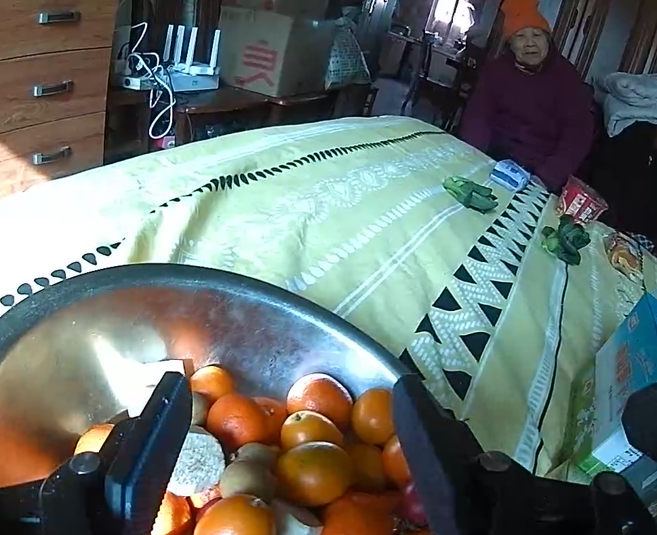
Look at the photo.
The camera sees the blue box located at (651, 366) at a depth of 10.4 inches.
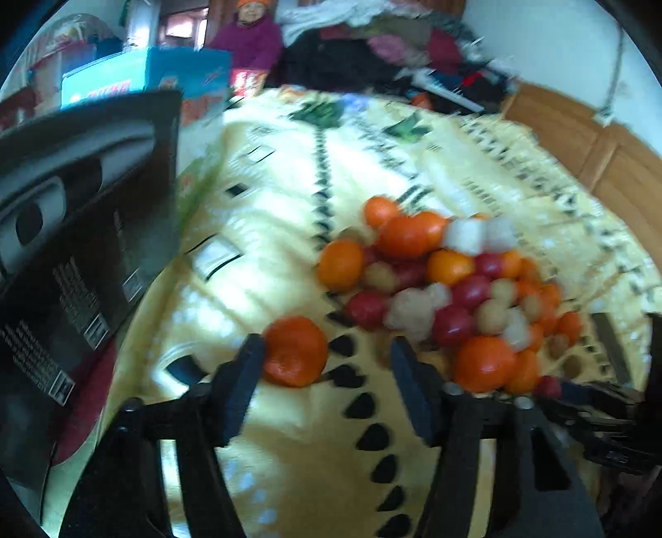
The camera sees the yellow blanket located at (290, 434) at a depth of 4.0 inches.
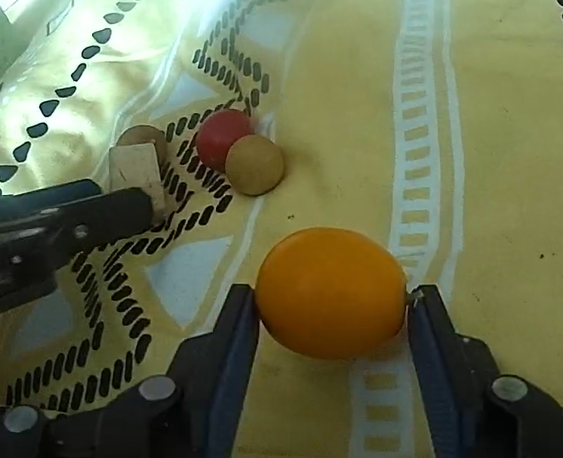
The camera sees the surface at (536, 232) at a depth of 5.0 inches.
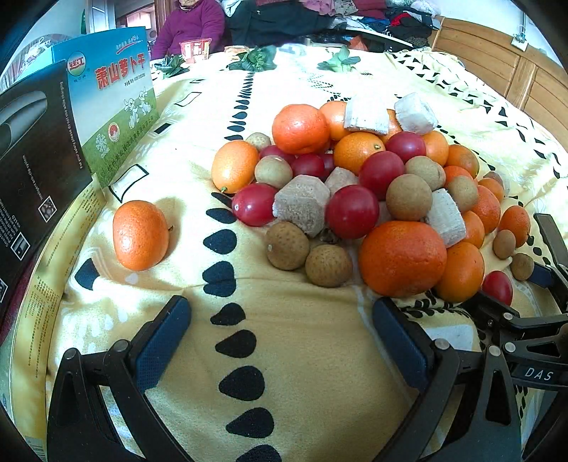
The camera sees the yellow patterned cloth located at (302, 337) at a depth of 3.2 inches.
